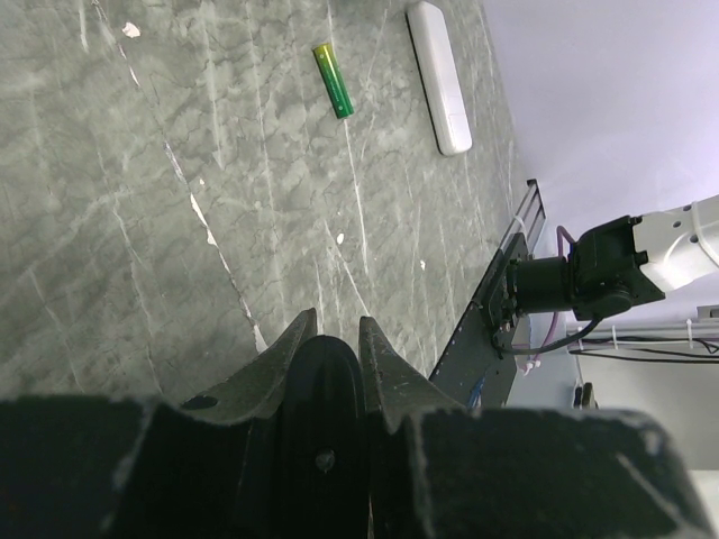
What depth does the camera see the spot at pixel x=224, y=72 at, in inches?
Estimated at 8.0 in.

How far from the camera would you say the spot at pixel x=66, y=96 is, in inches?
I'd estimate 5.7 in.

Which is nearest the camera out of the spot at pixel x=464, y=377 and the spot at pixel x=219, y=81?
The spot at pixel x=219, y=81 is closer to the camera.

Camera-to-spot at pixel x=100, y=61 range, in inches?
Its depth is about 6.1 in.

